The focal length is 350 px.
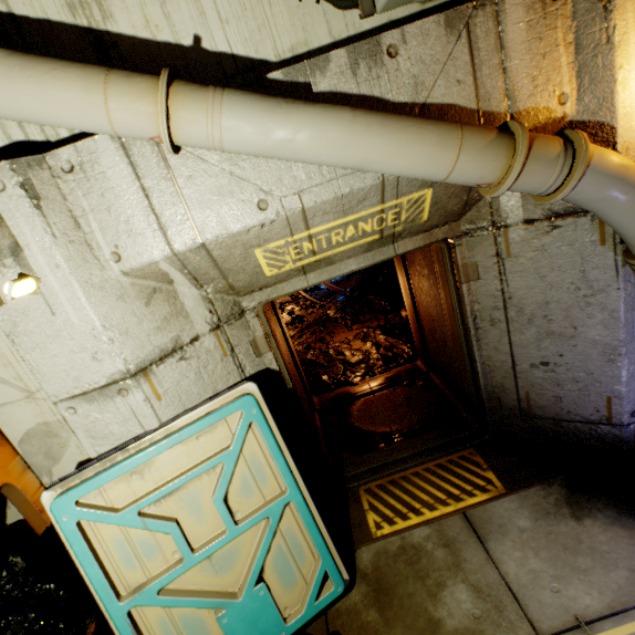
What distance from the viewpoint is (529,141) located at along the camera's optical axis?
2.23m

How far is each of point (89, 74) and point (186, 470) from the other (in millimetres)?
2592

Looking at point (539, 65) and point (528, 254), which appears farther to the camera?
point (528, 254)

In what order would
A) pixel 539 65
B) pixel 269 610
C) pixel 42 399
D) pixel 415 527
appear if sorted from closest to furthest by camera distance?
pixel 539 65 → pixel 269 610 → pixel 42 399 → pixel 415 527

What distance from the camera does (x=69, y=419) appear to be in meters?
2.69

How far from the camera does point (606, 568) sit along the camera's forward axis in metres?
2.79

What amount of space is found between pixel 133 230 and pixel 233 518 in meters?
2.29

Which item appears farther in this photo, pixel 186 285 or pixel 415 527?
pixel 415 527

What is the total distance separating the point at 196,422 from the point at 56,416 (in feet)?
4.95

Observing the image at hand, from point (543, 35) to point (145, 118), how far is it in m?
2.62

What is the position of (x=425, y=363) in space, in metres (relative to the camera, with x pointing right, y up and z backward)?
(1.68, -0.72, -5.60)

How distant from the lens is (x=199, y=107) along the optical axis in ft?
6.49

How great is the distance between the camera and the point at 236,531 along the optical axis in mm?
2696

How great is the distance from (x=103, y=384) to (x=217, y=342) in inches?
35.9

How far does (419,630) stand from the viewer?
2786 mm

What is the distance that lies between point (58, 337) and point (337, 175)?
229 centimetres

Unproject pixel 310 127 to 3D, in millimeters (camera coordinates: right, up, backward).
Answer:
(-45, 1114, -2065)

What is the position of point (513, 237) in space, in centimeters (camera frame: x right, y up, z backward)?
(170, 70, -312)

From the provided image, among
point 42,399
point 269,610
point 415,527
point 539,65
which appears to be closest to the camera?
point 539,65

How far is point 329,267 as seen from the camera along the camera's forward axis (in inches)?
128

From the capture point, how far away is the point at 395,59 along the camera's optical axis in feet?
7.55

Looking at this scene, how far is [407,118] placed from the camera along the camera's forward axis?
2146 millimetres
